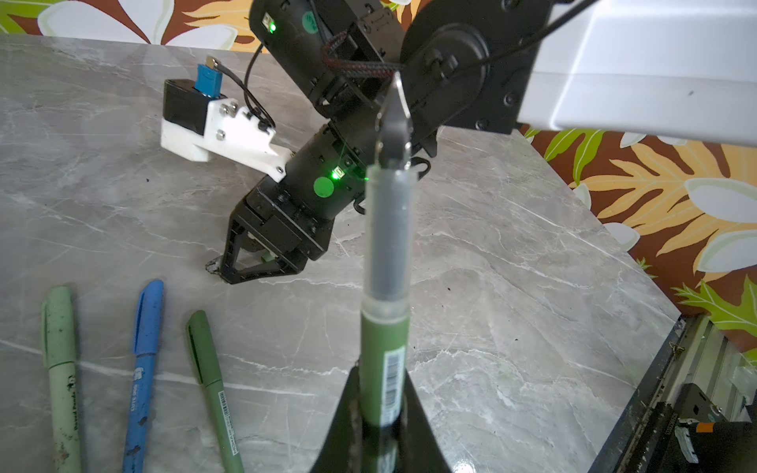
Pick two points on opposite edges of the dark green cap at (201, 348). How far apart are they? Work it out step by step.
True span ≈ 5.6 cm
Opposite edges: (193, 313), (210, 383)
Span in pixels = √((210 − 193)² + (383 − 313)²) = 72 px
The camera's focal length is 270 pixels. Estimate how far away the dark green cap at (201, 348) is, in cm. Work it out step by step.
Distance from the camera = focal length × true span ÷ span in pixels = 270 × 5.6 ÷ 72 = 21.0 cm
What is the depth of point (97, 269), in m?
0.231
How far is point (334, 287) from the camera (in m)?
0.294
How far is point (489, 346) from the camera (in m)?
0.321
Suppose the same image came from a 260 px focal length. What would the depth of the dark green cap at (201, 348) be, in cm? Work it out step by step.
Distance from the camera = focal length × true span ÷ span in pixels = 260 × 5.6 ÷ 72 = 20.2 cm
